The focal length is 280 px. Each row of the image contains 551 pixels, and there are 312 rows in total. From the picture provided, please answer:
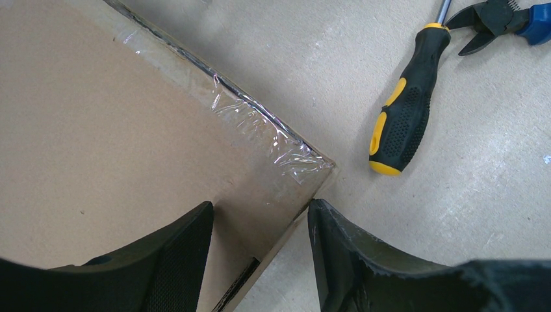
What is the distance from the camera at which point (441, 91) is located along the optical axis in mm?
189

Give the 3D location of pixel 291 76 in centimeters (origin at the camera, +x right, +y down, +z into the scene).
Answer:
(0.9, -6.2, 21.1)

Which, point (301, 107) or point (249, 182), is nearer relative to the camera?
point (249, 182)

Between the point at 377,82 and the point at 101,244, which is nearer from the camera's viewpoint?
the point at 101,244

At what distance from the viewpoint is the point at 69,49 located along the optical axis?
171 mm

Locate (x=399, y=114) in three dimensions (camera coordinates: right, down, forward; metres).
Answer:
(0.072, -0.026, 0.167)

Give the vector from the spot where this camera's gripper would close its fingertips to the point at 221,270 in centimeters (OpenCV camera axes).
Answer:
(-2.4, 3.6, 0.3)

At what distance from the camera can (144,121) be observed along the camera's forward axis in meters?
0.16

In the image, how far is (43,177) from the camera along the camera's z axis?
17.0 cm

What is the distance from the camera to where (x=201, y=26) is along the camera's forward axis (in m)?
0.23

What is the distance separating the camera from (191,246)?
0.339ft

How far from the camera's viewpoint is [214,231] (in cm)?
15.2

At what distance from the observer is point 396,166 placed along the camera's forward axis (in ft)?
0.55

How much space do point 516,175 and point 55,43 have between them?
0.996ft

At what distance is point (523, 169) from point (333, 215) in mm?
145

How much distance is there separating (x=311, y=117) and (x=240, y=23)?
3.84 inches

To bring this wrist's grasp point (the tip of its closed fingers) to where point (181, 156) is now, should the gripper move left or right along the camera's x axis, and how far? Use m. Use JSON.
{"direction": "left", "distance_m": 0.047}

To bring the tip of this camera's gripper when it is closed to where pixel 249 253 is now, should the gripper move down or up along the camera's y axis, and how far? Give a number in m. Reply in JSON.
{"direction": "down", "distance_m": 0.026}

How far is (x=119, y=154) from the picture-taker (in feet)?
0.53

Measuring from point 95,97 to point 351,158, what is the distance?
0.553ft

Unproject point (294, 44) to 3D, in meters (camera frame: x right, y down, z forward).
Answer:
(0.011, -0.087, 0.213)

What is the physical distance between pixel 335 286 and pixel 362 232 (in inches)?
0.83

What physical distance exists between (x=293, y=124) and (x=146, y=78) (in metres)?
0.10

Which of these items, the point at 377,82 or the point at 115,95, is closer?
the point at 115,95

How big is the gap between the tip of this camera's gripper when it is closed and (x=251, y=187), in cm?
1.1
